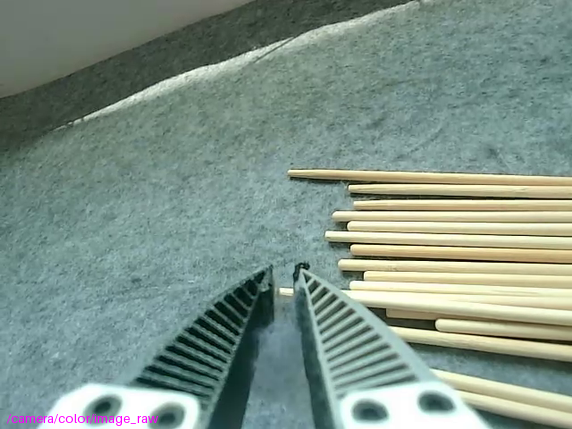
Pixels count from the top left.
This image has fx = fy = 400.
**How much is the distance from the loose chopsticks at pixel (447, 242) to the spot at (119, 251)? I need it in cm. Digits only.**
19.8

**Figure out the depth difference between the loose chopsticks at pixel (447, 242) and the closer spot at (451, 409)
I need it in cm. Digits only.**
11.5

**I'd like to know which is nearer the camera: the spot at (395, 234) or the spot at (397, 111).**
spot at (395, 234)

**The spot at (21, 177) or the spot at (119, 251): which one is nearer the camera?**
spot at (119, 251)

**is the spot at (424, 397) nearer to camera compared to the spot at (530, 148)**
yes

